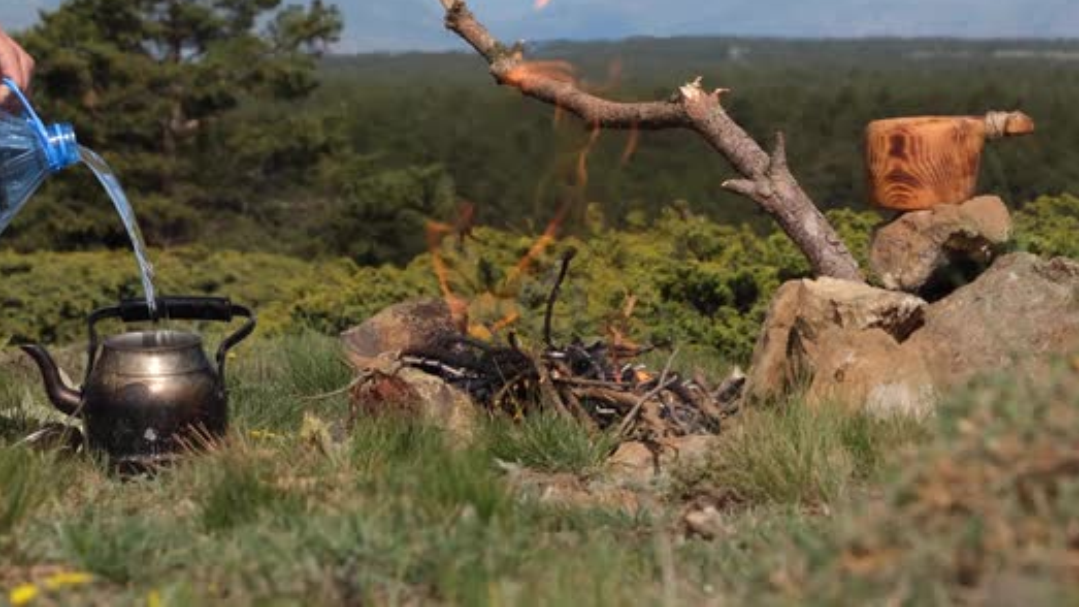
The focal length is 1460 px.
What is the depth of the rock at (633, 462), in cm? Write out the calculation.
Edge pixels: (604, 465), (656, 465)
Actual size ≈ 18.5 cm
Size in the image = 656 − 604 = 52 px
Depth = focal length × actual size / size in the image = 1460 × 18.5 / 52 = 519.4 cm
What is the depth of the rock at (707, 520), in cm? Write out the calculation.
Edge pixels: (681, 522), (725, 522)
Actual size ≈ 12.6 cm
Size in the image = 725 − 681 = 44 px
Depth = focal length × actual size / size in the image = 1460 × 12.6 / 44 = 418.1 cm
